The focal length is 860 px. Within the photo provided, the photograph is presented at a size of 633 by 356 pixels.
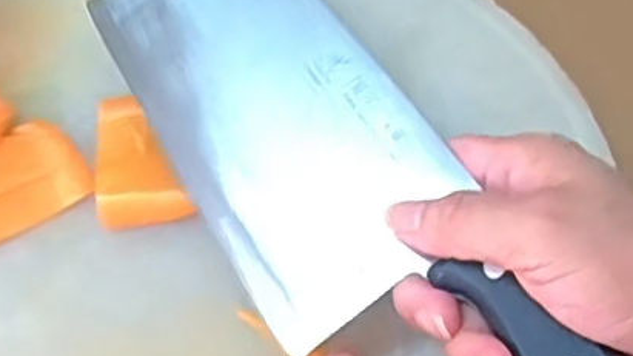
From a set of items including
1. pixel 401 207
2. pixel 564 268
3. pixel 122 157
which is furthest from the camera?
pixel 122 157

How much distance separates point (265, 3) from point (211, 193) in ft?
0.26

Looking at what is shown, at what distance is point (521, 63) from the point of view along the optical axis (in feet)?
1.17

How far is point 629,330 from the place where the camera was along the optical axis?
229 mm

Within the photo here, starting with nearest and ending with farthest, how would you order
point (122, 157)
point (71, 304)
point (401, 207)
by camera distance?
point (401, 207) → point (71, 304) → point (122, 157)

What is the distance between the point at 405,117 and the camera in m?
0.30

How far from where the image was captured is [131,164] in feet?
1.12

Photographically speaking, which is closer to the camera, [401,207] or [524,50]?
[401,207]

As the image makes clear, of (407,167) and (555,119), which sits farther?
(555,119)

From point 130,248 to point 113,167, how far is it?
3.8cm

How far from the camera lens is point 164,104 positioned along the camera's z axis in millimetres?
339

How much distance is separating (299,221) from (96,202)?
81mm

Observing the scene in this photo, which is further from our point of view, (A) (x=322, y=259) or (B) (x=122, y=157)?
(B) (x=122, y=157)

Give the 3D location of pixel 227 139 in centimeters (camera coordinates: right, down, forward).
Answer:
(-3.1, -1.4, 32.2)

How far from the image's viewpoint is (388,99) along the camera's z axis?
30.5 centimetres

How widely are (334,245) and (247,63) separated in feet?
0.28

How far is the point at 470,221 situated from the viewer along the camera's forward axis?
0.25 meters

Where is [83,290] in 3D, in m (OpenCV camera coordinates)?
(-0.079, 0.039, 0.313)

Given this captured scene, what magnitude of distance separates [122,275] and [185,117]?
2.44 inches

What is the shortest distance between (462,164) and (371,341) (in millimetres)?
69

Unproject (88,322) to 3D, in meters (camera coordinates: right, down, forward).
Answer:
(-0.076, 0.050, 0.307)

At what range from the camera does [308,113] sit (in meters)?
0.32

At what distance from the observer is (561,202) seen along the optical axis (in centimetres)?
23.6
